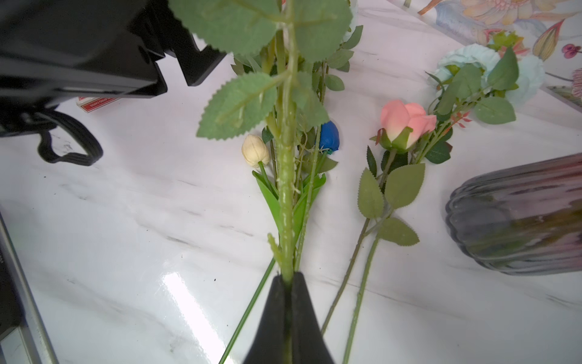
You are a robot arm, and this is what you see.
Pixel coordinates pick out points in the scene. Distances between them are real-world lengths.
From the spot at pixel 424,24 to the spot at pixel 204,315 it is fifty-six centimetres.
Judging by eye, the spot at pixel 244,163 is twenty-nine centimetres from the camera.
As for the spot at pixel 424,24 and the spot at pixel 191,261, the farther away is the spot at pixel 424,24.
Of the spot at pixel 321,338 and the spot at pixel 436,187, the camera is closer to the spot at pixel 321,338.
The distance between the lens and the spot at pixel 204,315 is twenty-three centimetres.
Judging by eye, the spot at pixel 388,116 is twenty-six centimetres from the camera.
